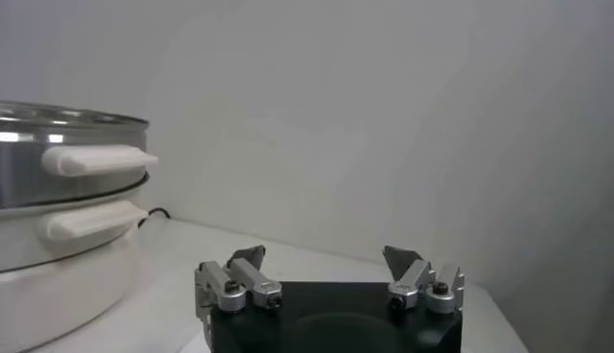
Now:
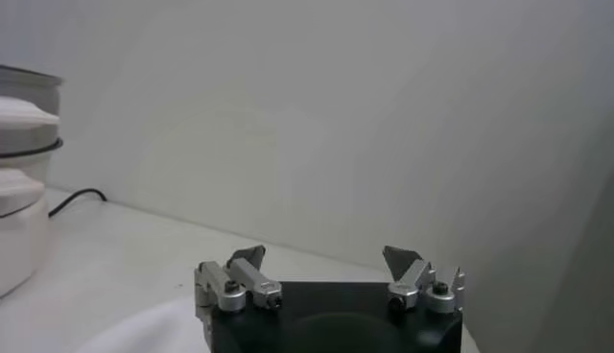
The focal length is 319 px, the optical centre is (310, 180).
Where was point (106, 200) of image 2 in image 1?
[170, 217]
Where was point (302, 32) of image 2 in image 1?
[339, 58]
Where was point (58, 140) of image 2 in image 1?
[145, 173]
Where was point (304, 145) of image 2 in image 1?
[345, 160]
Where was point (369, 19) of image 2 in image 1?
[401, 42]
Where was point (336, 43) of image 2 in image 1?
[370, 66]
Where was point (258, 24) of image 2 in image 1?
[298, 54]
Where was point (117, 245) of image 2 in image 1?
[187, 258]
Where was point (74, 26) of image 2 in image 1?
[138, 67]
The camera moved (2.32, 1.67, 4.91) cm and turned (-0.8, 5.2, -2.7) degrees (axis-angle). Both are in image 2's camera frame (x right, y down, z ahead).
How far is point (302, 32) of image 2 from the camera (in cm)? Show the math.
In image 1: (339, 58)
Lens distortion: small
With the camera's turn undone = (339, 58) rotated by (0.8, -5.2, 2.7) degrees = (316, 54)
Parallax in y = 54 - 32 = 22 px
Pixels from centre = 54 - 180 = -126 px
Depth = (focal length * move down - pixels from centre * move ahead) / parallax = (319 * 1.67 - (-126) * 4.91) / 22 = (532.73 - (-618.66)) / 22 = 1151.39 / 22 = 52.3 cm
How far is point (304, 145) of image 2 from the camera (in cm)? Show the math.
In image 1: (345, 160)
Lens distortion: small
With the camera's turn undone = (345, 160) rotated by (0.8, -5.2, 2.7) degrees = (317, 157)
Parallax in x = 317 - 304 = 13 px
Pixels from centre = 317 - 310 = 7 px
Depth = (focal length * move right - pixels from centre * move ahead) / parallax = (319 * 2.32 - 7 * 4.91) / 13 = (740.08 - 34.37) / 13 = 705.71 / 13 = 54.3 cm
